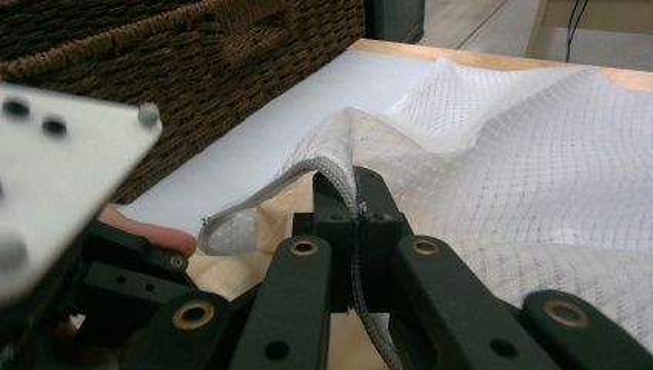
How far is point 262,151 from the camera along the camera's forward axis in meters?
0.30

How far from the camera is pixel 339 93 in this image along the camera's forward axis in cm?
35.8

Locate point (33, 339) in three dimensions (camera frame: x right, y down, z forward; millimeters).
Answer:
(-80, 42, 91)

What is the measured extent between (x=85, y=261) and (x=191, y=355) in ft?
0.30

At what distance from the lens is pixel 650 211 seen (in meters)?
0.19

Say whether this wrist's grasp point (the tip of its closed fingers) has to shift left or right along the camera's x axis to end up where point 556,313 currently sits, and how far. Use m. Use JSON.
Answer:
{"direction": "right", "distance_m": 0.031}

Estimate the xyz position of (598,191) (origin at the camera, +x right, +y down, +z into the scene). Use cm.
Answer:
(17.1, 0.5, 20.9)

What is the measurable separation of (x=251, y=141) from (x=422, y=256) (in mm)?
270

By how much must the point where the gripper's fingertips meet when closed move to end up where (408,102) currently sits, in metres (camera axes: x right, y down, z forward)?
(0.070, -0.084, 0.205)

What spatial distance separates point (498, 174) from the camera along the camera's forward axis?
228 millimetres

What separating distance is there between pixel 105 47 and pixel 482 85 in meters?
0.31

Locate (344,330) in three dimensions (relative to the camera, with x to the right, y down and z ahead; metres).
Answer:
(0.009, 0.074, 0.168)

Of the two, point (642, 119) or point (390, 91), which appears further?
point (390, 91)

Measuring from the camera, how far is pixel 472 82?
32.8 cm

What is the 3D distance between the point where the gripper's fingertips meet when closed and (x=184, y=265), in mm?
77

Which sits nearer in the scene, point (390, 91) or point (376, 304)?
point (376, 304)

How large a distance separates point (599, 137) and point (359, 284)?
0.26 meters

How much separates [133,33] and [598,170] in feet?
1.07

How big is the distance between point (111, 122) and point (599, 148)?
0.949ft

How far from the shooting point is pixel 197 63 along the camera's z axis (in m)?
0.28

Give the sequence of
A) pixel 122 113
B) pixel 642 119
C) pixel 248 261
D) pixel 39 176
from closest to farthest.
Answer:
1. pixel 39 176
2. pixel 122 113
3. pixel 248 261
4. pixel 642 119

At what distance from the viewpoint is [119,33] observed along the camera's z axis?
0.728 ft

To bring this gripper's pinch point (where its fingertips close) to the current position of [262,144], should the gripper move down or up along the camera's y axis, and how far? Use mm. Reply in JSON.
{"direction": "up", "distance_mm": 44}

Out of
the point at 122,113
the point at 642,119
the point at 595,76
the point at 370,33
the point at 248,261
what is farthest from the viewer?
the point at 370,33

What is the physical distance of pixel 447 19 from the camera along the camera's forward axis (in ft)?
6.98

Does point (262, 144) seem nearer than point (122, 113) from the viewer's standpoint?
No

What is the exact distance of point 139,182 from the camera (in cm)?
27.6
